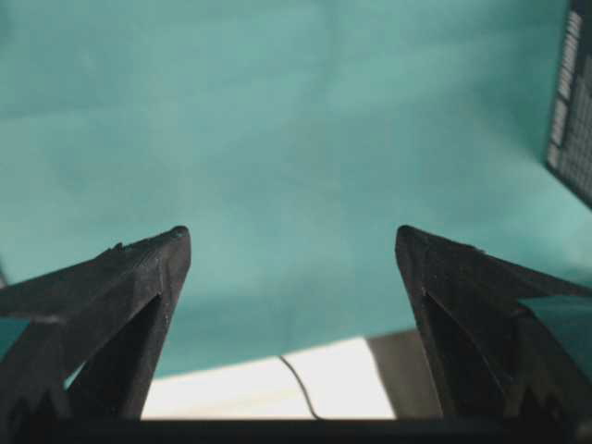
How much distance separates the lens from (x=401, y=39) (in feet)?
1.17

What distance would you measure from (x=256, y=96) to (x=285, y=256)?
0.410 feet

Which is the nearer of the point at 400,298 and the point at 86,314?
the point at 86,314

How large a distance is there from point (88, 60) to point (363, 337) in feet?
0.98

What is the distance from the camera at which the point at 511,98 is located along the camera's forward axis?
392 millimetres

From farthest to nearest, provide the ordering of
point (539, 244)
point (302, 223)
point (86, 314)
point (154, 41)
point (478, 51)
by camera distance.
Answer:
point (539, 244), point (302, 223), point (478, 51), point (154, 41), point (86, 314)

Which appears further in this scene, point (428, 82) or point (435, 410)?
point (435, 410)

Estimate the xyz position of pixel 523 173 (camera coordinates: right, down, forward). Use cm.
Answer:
(17.1, -3.2, 42.6)

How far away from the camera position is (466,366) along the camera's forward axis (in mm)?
130

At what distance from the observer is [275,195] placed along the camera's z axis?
401mm

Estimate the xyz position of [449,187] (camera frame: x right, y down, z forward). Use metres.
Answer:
(0.116, -0.022, 0.422)

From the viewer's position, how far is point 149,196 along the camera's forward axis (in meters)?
0.39

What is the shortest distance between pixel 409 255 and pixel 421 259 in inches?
0.41

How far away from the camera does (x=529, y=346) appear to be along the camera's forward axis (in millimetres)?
91

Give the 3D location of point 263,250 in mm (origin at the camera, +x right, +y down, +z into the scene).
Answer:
(-17, 23, 423)

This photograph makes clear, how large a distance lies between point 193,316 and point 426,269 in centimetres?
32.9

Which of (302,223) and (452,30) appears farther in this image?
(302,223)

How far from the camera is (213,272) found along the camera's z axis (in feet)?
1.40

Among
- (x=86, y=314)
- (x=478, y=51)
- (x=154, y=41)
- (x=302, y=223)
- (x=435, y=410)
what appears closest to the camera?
(x=86, y=314)

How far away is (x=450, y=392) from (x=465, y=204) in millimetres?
323

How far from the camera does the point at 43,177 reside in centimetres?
36.5

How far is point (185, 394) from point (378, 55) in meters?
0.31

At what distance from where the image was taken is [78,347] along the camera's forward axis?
0.322 feet
